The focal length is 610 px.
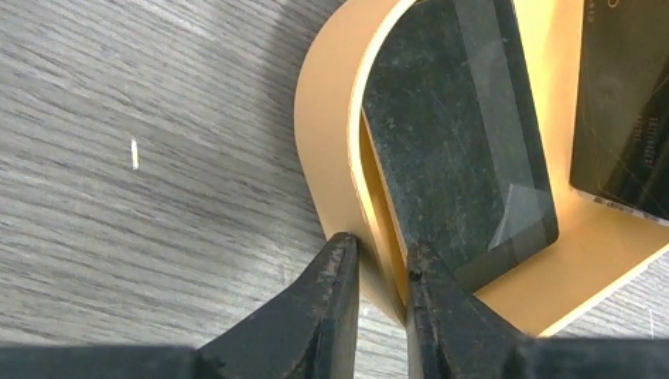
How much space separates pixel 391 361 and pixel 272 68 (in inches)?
3.93

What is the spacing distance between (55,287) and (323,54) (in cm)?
8.4

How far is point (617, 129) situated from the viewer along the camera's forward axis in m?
0.183

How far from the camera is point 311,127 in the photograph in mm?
145

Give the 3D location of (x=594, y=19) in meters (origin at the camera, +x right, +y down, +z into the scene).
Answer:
(0.083, -0.054, 0.186)

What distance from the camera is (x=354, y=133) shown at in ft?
0.414

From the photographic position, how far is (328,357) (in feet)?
0.274

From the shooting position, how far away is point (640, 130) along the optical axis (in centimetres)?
17.5

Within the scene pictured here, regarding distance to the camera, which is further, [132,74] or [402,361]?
[402,361]

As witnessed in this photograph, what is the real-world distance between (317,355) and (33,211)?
9.4cm

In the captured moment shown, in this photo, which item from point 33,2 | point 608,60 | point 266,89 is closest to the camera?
point 33,2

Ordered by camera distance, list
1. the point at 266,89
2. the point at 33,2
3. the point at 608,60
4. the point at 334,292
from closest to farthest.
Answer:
the point at 334,292 → the point at 33,2 → the point at 266,89 → the point at 608,60

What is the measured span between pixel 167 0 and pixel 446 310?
101 millimetres

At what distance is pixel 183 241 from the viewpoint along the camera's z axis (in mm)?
161

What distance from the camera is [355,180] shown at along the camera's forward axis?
0.128 metres

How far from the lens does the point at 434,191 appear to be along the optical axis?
16.5cm

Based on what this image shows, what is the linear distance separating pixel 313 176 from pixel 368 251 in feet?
0.086

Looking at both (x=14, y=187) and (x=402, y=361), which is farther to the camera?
(x=402, y=361)

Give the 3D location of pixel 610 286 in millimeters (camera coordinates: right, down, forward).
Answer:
(80, 28, 171)

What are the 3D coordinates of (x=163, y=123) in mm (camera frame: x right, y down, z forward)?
(-41, -16, 153)

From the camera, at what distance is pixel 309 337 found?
8.5 centimetres

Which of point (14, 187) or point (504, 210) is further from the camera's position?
point (504, 210)
